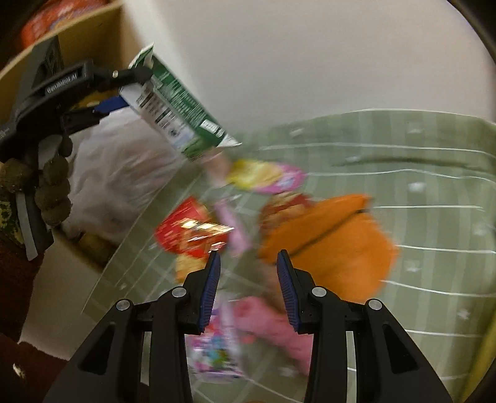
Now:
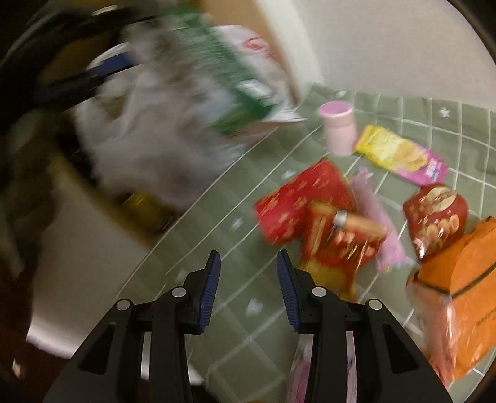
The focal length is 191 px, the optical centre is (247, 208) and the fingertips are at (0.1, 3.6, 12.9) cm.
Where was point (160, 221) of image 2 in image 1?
[106, 252]
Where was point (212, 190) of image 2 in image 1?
[136, 224]
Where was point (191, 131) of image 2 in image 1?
[118, 185]
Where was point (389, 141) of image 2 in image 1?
[252, 168]
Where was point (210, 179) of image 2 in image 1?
[134, 218]
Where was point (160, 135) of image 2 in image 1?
[98, 190]
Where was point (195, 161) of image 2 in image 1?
[122, 206]
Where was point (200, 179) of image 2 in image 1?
[126, 219]
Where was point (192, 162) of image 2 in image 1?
[119, 208]
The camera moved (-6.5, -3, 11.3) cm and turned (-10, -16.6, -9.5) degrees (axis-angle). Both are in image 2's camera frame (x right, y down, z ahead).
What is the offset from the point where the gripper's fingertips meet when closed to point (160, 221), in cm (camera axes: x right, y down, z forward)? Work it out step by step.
Same point in image 1: (106, 252)
Lens distortion: too large to triangulate
Estimated depth ~ 28.1 cm
Right of the camera ~ -13.8 cm
Down from the camera ~ 2.1 cm
Offset = (right, down, depth) - fingertips = (-13.8, 2.1, 28.1) - (0.1, 3.6, 12.9) = (-13.9, -1.5, 15.2) cm
Between the fingers? no
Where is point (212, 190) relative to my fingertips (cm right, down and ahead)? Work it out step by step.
Same point in image 1: (136, 224)
Lens distortion: too large to triangulate
Estimated depth ~ 27.2 cm
Right of the camera = (x - centre x) * depth / focal length = (212 - 247) * 27.2 / 191 = -5.0 cm
Down from the camera = (y - centre y) * depth / focal length = (190 - 208) * 27.2 / 191 = -2.6 cm
Offset = (right, down, depth) - fingertips = (-5.0, -2.6, 27.2) - (0.1, 3.6, 12.9) = (-5.1, -6.2, 14.3) cm
Between the fingers? no
